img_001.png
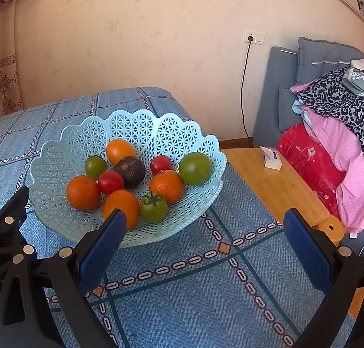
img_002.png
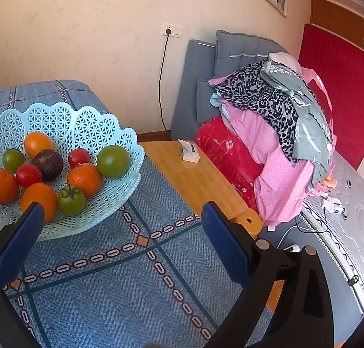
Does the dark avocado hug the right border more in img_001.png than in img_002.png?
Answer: yes
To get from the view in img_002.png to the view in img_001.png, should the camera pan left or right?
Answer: left
